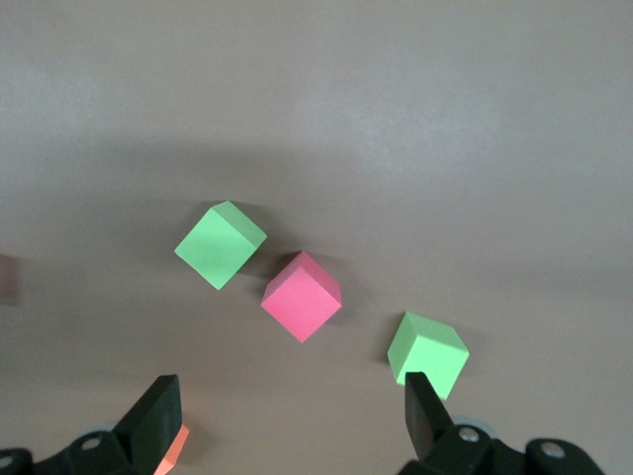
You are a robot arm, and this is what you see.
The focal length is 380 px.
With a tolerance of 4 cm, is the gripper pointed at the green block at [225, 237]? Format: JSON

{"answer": false}

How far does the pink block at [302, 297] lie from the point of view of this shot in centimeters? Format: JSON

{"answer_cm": 38}

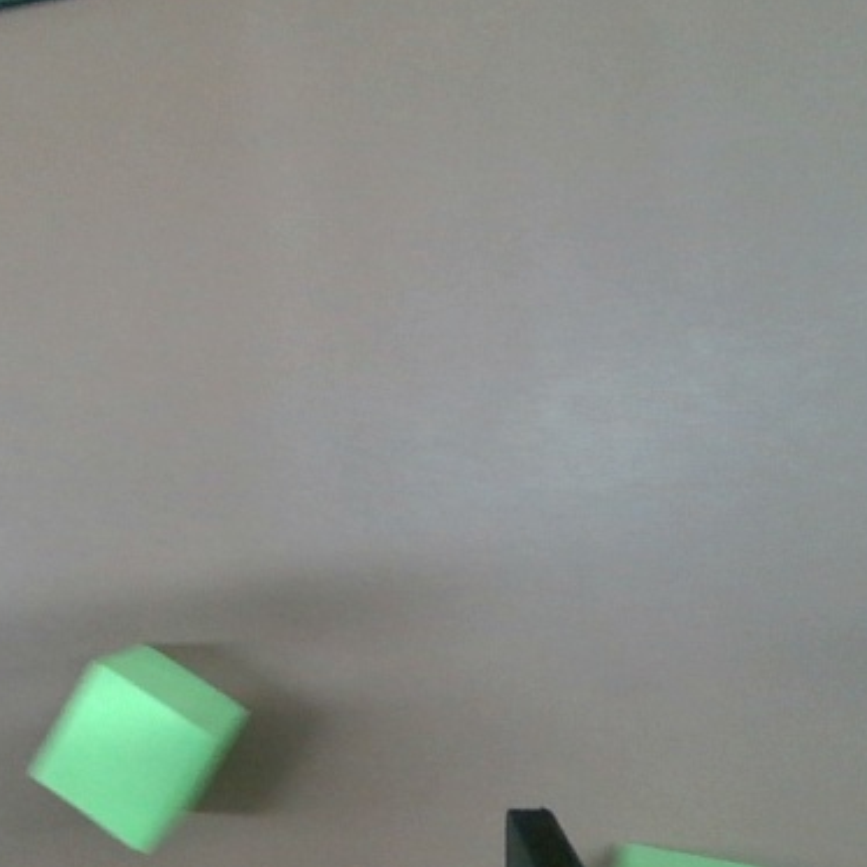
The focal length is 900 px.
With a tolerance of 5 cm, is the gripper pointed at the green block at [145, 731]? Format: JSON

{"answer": false}

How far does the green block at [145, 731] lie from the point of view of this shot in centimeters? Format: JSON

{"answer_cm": 38}

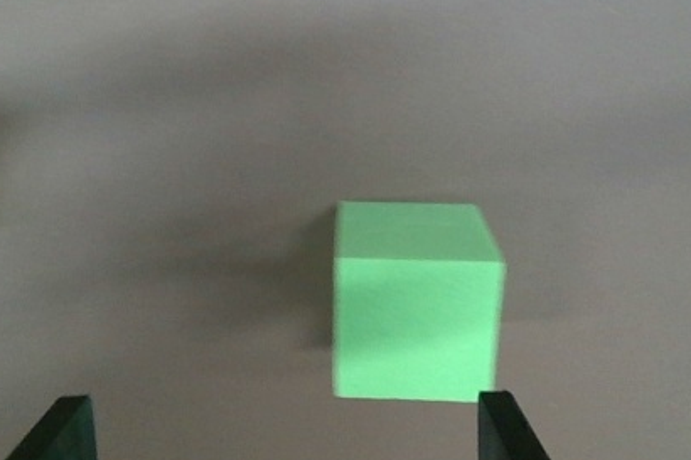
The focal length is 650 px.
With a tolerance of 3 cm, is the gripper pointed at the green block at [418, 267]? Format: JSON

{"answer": false}

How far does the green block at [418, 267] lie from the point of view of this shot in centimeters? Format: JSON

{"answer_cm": 24}

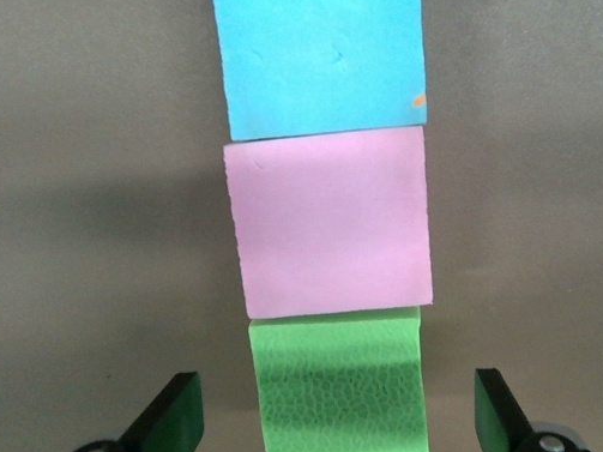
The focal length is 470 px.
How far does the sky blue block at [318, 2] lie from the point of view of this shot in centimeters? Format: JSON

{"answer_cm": 13}

